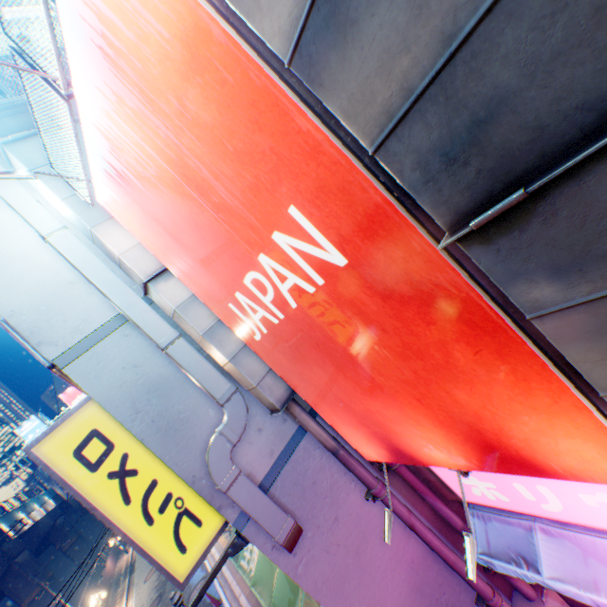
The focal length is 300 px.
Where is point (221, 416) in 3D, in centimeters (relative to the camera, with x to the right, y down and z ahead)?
(-115, 159, 425)

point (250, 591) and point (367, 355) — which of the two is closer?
point (367, 355)

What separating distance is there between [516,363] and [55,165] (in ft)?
17.5

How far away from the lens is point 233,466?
12.9 feet

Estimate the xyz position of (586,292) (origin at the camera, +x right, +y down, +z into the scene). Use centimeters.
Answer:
(108, -4, 116)

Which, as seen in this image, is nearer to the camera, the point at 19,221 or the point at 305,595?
the point at 19,221

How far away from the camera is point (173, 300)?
4082 millimetres

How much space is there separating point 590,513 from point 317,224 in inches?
168

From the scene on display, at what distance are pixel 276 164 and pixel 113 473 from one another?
419 centimetres

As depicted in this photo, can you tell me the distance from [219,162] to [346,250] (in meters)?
1.12

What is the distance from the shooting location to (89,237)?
4215mm

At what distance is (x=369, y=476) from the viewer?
4.47 m

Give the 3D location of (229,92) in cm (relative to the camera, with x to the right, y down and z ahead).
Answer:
(-43, -123, 177)

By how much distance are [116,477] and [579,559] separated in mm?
5623

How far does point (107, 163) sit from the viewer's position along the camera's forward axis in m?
3.13

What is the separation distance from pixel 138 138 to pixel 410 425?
3562 mm

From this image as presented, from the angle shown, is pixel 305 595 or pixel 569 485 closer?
pixel 569 485

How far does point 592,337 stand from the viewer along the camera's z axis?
4.09ft

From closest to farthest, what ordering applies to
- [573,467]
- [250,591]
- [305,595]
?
1. [573,467]
2. [305,595]
3. [250,591]

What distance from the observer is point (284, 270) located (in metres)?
2.55

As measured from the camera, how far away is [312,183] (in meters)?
1.84

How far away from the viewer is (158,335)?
4117mm

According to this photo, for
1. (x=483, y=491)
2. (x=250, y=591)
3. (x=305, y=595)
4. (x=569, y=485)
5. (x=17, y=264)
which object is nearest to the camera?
(x=569, y=485)
